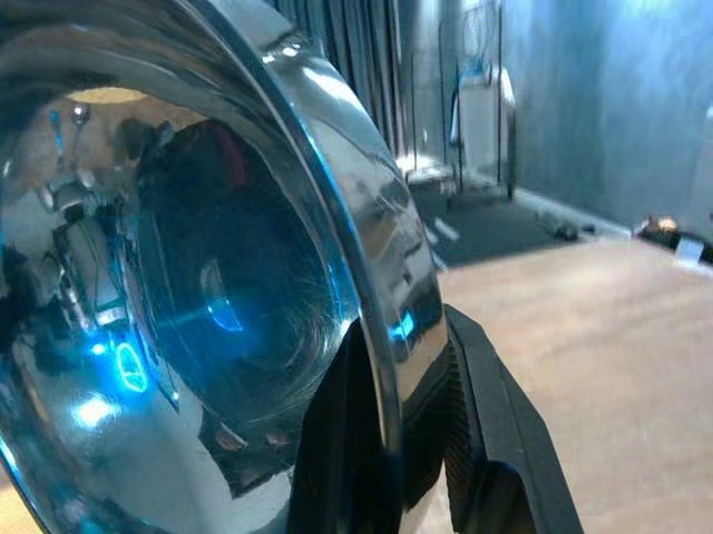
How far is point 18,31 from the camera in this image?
0.333ft

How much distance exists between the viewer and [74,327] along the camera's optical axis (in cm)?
14.8

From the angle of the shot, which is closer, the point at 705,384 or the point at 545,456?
the point at 545,456

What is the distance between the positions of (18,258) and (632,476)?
0.369 m

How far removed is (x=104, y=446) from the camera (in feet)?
0.480

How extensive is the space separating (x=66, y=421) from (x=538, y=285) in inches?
22.00

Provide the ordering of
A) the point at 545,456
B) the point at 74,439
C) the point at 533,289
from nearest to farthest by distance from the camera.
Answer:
the point at 545,456
the point at 74,439
the point at 533,289

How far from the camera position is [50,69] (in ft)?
0.363

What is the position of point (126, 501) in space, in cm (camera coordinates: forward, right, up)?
(13.9, -7.1, -7.5)

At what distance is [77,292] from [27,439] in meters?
0.051

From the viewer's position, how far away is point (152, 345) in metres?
0.146

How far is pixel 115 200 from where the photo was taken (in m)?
0.134

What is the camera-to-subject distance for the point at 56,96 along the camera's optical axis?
4.59 inches

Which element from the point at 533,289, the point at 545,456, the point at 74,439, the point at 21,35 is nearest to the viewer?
the point at 545,456

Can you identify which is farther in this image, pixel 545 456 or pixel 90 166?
pixel 90 166

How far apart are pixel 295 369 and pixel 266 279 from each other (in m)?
0.026

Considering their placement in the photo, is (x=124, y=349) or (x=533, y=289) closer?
(x=124, y=349)

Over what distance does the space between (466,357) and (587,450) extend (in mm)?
324

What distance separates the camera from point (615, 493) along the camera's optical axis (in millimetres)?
297

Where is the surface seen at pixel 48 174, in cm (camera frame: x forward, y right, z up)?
(13.0, -8.9, 2.4)

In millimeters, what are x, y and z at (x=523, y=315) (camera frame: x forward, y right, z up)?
(527, 195, -66)

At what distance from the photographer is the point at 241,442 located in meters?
0.133

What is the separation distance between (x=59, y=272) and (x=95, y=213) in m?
0.025
